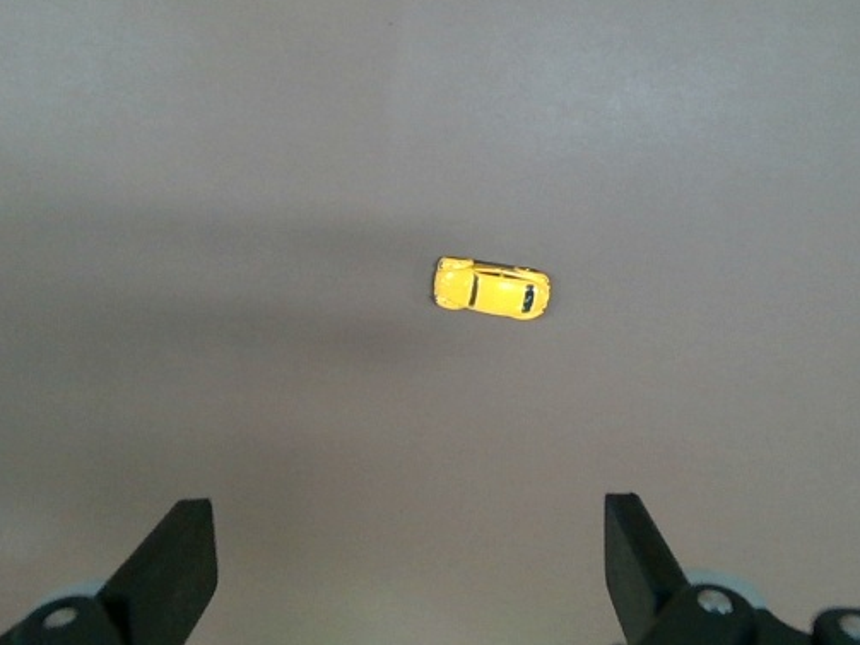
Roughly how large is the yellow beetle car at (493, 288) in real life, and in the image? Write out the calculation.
Real size ≈ 10.2 cm
Edge pixels: (435, 280), (549, 297)
Size in the image = √((549 - 435)² + (297 - 280)²) = 115 px
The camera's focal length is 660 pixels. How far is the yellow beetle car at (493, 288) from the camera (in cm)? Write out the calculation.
Distance = focal length × real size / size in the image = 660 × 10.2 / 115 = 58.5 cm
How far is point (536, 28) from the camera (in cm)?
58.9
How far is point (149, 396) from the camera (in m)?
0.672
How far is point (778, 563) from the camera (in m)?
0.662
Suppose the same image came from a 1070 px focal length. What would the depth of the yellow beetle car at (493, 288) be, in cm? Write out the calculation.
Distance = focal length × real size / size in the image = 1070 × 10.2 / 115 = 94.9 cm
